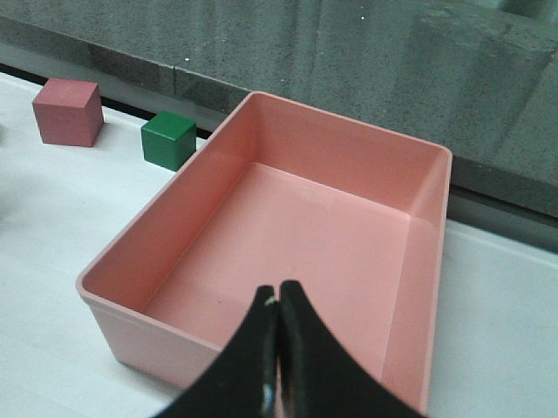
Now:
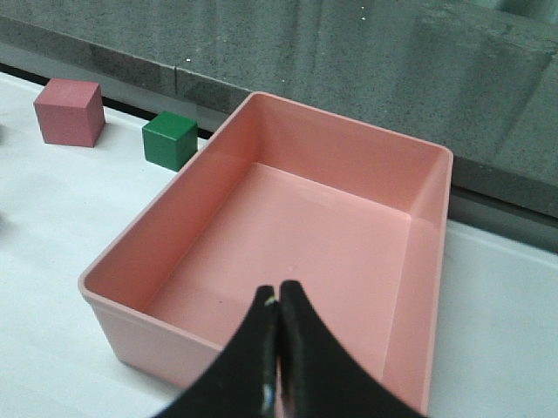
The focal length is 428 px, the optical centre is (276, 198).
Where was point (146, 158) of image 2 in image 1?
[145, 158]
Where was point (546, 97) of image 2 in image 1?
[545, 96]
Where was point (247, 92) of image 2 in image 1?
[246, 92]
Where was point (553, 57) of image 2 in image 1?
[552, 56]
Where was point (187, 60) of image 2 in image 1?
[186, 60]
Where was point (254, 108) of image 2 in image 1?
[253, 108]
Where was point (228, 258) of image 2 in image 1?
[227, 258]
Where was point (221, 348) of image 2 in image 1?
[220, 349]
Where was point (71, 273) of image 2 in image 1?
[70, 273]
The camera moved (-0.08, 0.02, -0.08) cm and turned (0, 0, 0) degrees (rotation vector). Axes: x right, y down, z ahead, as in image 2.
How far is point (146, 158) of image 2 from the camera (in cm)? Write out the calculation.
Same point in image 1: (145, 158)
Lens distortion: small
Without the rotation = (145, 158) rotated by (0, 0, 0) degrees = (145, 158)
Shift in x = 145 - 146 = -1 px, too small to triangulate
Depth: about 54.3 cm
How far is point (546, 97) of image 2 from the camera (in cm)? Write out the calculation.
Same point in image 1: (545, 96)
Lens distortion: small
Without the rotation = (545, 96) rotated by (0, 0, 0) degrees = (545, 96)
Shift in x = 545 - 546 = -1 px, too small to triangulate
Depth: about 63.0 cm
